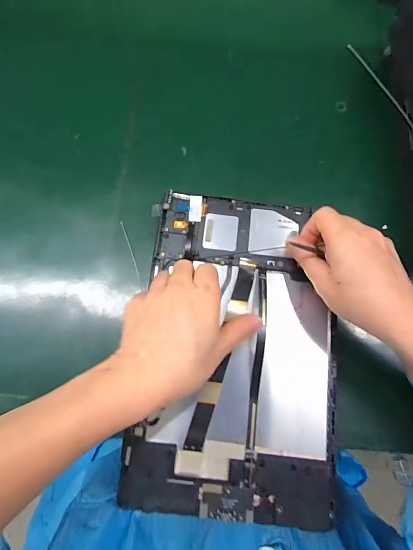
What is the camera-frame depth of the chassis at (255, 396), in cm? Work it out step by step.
Opposite edges: (231, 198), (231, 523)
True size across the view ≈ 24.9 cm
Size in pixels = 523 - 198 = 325 px
Focal length ≈ 340 px
Distance from the camera = focal length · true size / size in pixels = 340 · 24.9 / 325 = 26.0 cm
